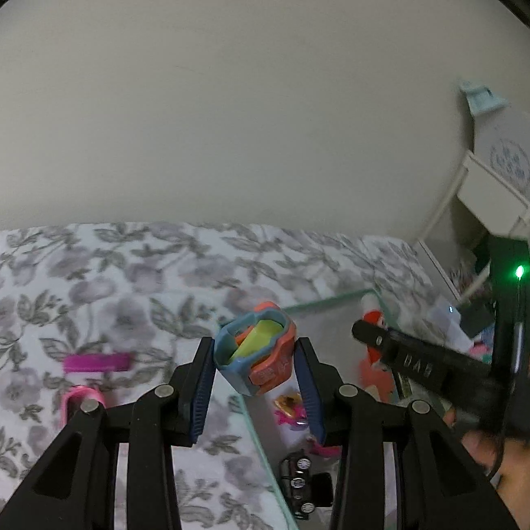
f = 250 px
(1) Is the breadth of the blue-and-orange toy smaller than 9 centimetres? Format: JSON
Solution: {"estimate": true}
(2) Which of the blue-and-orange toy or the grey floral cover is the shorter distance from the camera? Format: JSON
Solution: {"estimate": "blue-and-orange toy"}
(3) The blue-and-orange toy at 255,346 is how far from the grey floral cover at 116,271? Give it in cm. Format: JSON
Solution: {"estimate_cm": 27.4}
